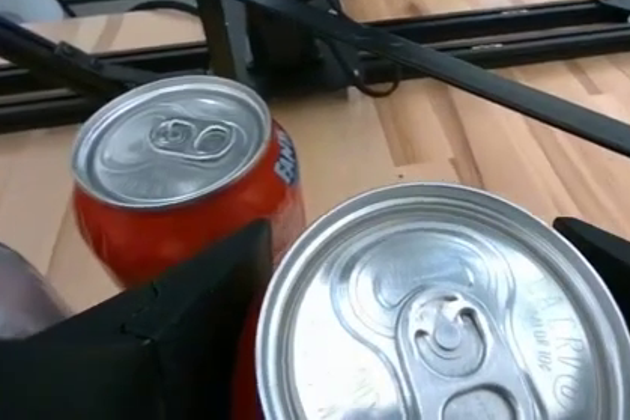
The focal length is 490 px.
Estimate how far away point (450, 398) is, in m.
0.066
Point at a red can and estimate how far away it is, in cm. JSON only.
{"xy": [184, 154], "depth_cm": 13.4}
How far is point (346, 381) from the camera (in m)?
0.067
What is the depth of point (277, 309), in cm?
7.2
